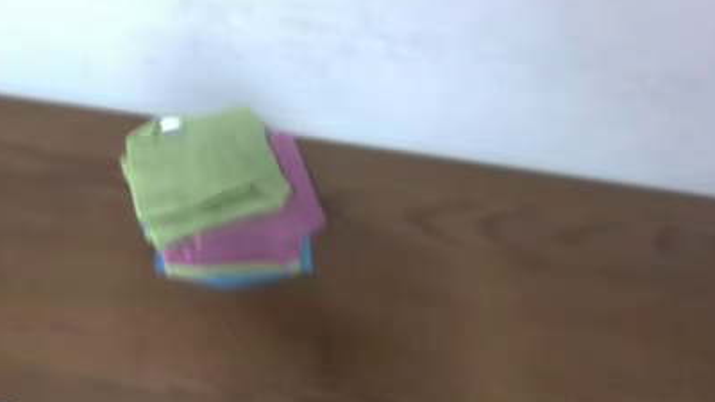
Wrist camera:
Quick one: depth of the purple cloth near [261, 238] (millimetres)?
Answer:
586
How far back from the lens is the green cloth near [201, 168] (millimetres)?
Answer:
572
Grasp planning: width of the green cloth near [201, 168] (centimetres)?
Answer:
14.3
